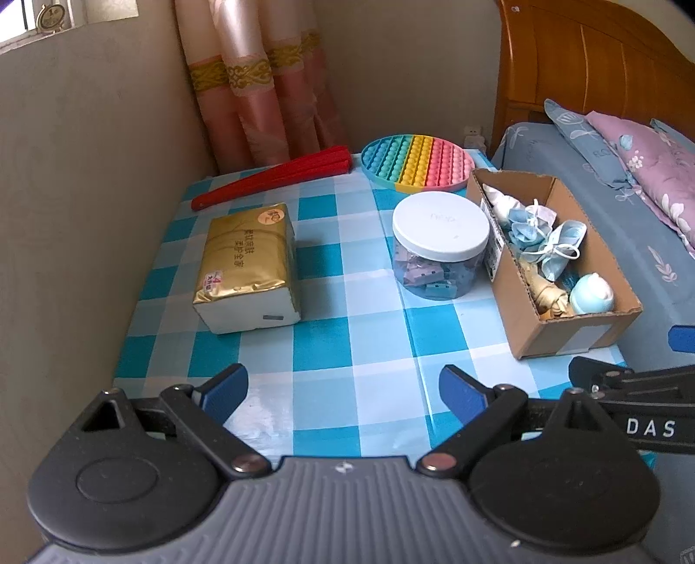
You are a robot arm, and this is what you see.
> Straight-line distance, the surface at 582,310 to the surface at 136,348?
Around 48.1 cm, point to point.
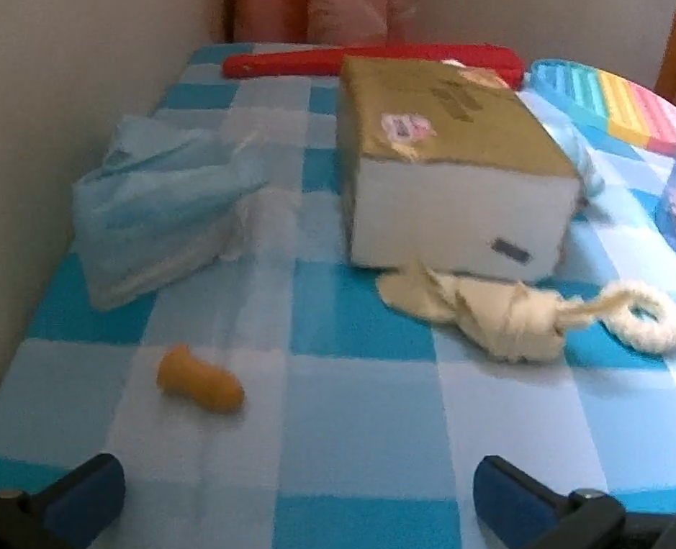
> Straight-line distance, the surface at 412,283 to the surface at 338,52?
Around 31.2 cm, point to point.
